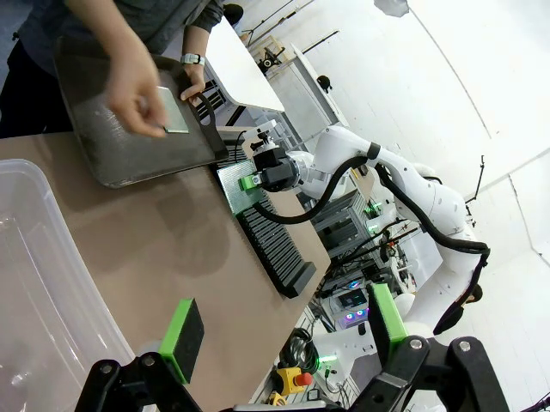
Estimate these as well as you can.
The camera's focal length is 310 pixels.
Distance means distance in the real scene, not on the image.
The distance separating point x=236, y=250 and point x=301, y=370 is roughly 47.6 centimeters.
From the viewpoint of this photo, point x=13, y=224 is 31.3 centimeters away.
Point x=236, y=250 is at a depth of 72.3 centimeters.
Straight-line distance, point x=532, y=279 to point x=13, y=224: 471.2 centimeters.
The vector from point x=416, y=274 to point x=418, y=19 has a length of 327.0 centimeters.
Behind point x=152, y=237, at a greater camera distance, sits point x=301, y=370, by 36.0 centimeters.
